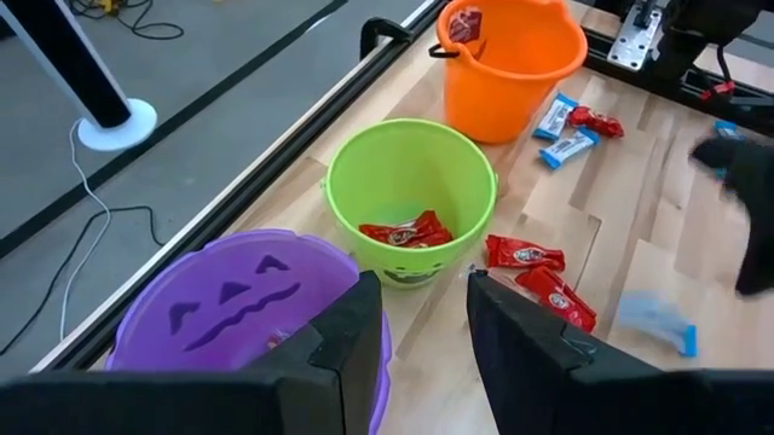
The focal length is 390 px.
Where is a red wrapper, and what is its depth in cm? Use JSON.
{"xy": [517, 254], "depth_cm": 41.9}
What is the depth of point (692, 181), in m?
0.506
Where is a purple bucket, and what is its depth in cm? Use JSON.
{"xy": [278, 261], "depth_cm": 31.4}
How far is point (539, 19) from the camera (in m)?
0.482
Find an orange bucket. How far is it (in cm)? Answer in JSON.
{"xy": [512, 47], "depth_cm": 52.1}
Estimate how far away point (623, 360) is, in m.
0.061
